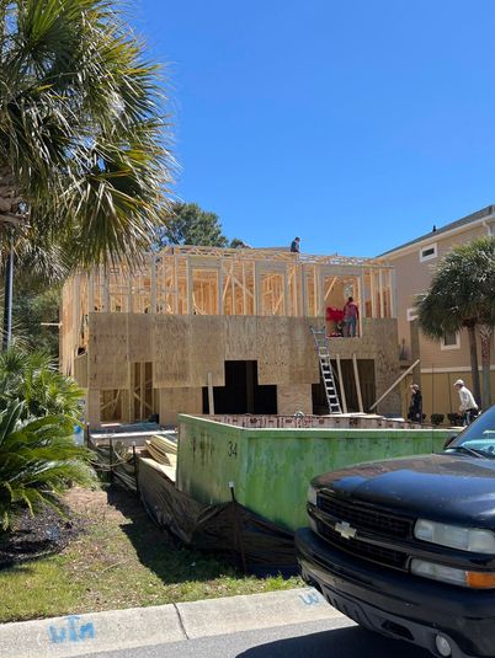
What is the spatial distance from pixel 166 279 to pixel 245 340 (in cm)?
420

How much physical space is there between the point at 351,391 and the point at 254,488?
17.6 meters

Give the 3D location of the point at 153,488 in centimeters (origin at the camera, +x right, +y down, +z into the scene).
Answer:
(-126, 215, 790)

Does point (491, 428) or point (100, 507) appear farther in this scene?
point (100, 507)

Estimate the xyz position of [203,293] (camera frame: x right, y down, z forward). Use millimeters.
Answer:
(-1762, -1439, 23820)

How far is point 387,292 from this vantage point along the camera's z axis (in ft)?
74.7

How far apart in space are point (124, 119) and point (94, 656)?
5.81 meters

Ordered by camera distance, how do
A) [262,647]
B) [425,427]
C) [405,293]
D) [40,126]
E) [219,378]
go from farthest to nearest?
[405,293], [219,378], [425,427], [40,126], [262,647]

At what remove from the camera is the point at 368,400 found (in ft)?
73.0

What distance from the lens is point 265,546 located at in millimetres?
5651

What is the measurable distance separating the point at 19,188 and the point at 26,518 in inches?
149

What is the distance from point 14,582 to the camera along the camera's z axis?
17.0ft

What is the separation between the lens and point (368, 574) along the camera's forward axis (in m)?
3.16

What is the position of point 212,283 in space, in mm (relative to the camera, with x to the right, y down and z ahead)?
(-1338, -1737, 22536)

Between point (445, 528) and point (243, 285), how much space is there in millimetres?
17870

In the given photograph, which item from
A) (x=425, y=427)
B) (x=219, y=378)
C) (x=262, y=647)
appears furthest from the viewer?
(x=219, y=378)

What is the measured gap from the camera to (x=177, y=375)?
60.9 ft

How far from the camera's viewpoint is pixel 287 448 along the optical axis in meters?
5.96

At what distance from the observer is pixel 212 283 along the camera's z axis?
22.5 m

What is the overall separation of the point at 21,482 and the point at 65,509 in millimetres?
860

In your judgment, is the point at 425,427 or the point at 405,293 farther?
the point at 405,293

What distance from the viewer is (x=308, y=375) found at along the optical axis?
800 inches

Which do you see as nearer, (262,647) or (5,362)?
(262,647)
